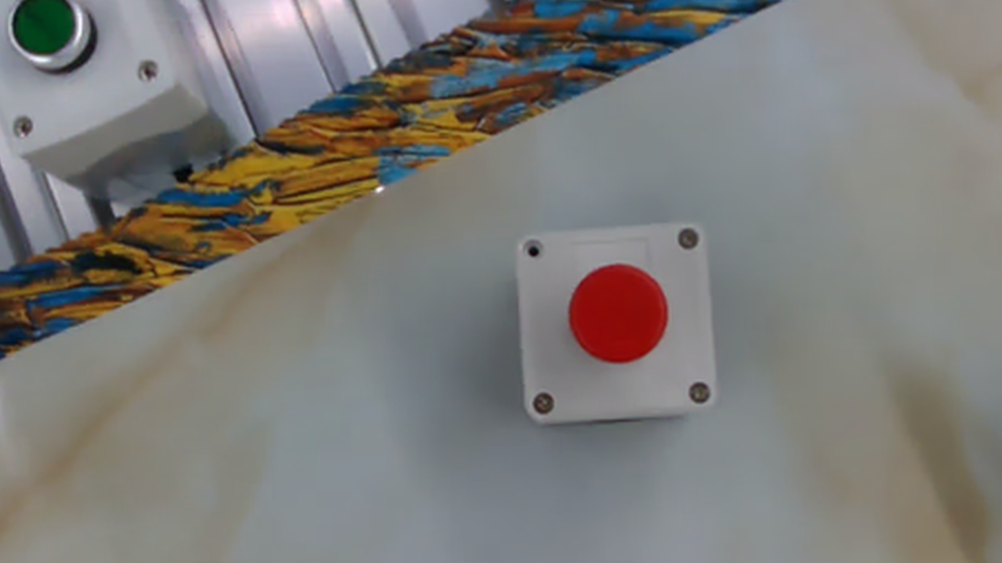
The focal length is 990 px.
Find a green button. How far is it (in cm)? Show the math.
Pixel: (45, 18)
Endpoints: (12, 23), (76, 23)
Apparent size = 76 - 12 = 64 px
Actual size ~ 2.4 cm
Depth = focal length * actual size / apparent size = 990 * 2.4 / 64 = 37.1 cm
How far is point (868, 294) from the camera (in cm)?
43.8
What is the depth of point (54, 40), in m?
0.373
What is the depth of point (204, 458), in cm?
44.2
